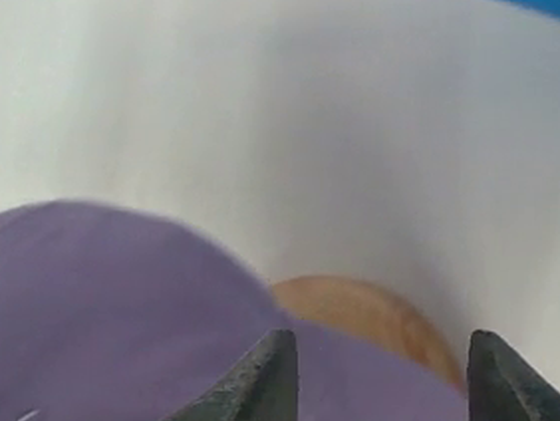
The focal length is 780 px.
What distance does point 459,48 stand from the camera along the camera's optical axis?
342 millimetres

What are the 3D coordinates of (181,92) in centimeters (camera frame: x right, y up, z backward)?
(-5.5, 6.8, -46.4)

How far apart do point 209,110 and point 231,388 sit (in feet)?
1.137

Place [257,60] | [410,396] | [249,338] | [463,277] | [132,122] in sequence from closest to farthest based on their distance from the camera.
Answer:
[249,338] → [410,396] → [463,277] → [257,60] → [132,122]

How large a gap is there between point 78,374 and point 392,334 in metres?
0.159

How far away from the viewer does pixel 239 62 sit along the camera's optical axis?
17.18 inches

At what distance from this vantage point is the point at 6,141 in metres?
0.587

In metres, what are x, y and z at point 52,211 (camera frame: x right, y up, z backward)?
(-0.066, -0.001, -0.242)

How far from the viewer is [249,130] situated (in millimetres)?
424

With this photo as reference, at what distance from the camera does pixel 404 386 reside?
0.271 metres

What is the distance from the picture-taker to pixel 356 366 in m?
0.260

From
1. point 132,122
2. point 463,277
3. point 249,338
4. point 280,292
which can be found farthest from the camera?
point 132,122

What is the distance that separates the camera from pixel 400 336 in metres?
0.322

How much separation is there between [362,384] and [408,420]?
2.5cm

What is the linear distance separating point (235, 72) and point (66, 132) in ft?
0.510

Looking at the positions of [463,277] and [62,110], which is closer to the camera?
[463,277]

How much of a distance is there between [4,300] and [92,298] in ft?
0.069

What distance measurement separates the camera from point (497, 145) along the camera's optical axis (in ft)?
1.059

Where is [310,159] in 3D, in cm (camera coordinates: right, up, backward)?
(1.6, 2.5, -39.2)

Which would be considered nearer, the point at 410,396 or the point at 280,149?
the point at 410,396

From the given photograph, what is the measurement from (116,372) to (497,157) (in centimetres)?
19.1

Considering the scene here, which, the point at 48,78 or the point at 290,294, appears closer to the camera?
the point at 290,294

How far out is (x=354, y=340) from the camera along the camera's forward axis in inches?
10.38
